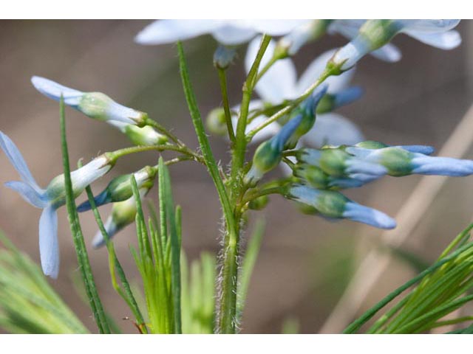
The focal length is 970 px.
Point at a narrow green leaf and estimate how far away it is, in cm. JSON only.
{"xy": [80, 236], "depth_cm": 10.3}
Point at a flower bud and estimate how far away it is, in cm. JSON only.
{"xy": [90, 102], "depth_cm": 11.2}
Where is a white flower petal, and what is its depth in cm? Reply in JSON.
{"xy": [175, 30], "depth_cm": 10.2}
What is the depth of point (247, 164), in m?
0.111
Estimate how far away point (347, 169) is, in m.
0.104
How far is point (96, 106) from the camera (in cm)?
11.1
